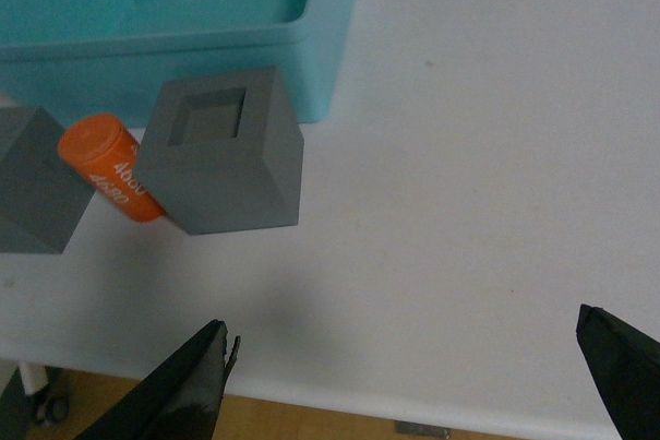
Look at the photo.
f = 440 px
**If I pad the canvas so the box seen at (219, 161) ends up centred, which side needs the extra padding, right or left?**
left

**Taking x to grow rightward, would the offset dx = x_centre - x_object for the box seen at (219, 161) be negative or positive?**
positive

